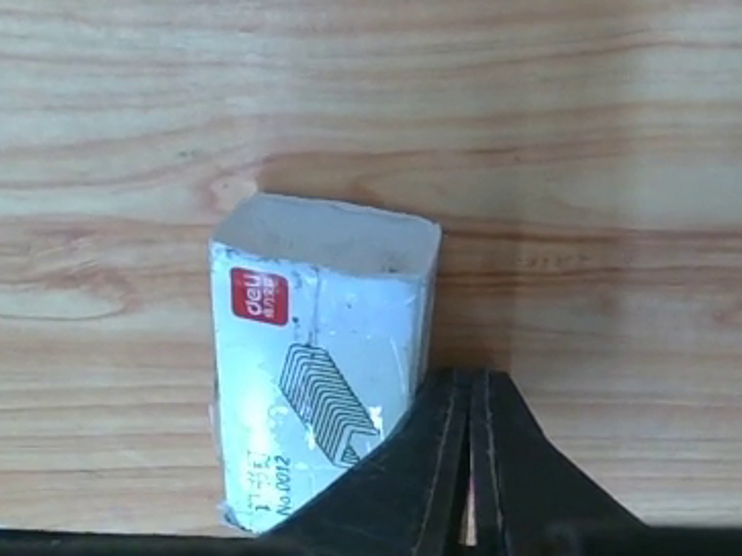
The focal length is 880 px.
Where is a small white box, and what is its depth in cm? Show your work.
Location: (321, 264)
Edge pixels: (215, 357), (420, 380)
Span in the image = √((420 − 215)² + (380 − 357)²) = 206 px
Physical span ≈ 3.1 cm
Distance from the camera = focal length × physical span / span in the image = 880 × 3.1 / 206 = 13.2 cm
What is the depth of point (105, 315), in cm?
14.9
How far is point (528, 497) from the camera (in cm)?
8.9
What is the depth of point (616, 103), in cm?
12.5
